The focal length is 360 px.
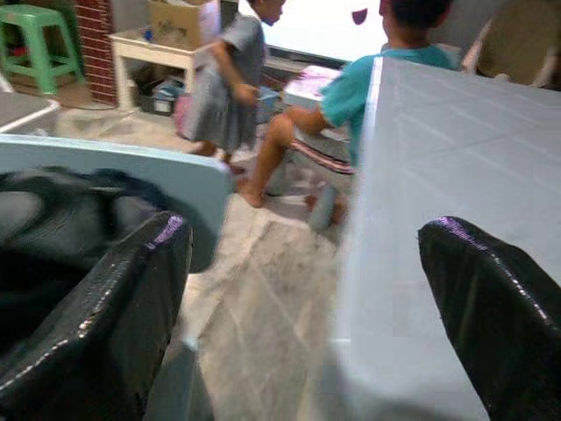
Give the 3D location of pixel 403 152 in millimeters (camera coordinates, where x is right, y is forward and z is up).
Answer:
(121, 352, 55)

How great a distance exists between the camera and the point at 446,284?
0.09m

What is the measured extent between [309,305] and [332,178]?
0.41 metres

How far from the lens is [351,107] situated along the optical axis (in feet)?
3.20

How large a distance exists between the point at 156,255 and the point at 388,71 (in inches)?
27.20

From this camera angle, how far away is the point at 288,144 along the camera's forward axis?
1.23 meters

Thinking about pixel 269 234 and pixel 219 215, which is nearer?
pixel 219 215

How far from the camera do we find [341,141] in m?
1.13

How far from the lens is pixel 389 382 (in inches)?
5.47

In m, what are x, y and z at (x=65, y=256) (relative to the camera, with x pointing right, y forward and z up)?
(-0.162, 0.263, -0.037)

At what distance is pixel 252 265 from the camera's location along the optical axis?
4.025 ft

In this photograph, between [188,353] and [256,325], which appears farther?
[256,325]

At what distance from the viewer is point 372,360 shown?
0.484 feet

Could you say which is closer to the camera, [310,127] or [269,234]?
[310,127]

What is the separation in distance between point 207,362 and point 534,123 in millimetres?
890

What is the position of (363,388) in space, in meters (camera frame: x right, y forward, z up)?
(0.033, 0.142, -0.073)

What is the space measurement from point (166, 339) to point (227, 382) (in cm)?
93.4

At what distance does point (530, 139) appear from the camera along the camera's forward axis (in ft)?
1.49

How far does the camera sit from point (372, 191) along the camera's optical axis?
0.894 feet

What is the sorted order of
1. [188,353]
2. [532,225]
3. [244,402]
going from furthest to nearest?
[244,402], [188,353], [532,225]

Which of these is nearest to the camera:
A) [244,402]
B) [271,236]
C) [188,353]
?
[188,353]

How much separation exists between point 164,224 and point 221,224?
43.0cm

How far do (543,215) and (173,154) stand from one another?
42.1 cm
